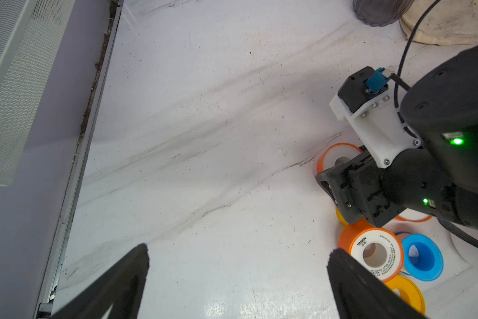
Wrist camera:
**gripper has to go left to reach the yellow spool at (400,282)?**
No

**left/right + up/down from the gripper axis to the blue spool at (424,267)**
Right: 24 cm, then down: 15 cm

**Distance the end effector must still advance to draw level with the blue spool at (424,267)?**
Roughly 9 cm

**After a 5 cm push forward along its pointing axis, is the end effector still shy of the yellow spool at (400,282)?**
Yes

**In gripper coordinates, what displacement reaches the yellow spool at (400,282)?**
Right: 21 cm, then down: 16 cm, then forward: 8 cm

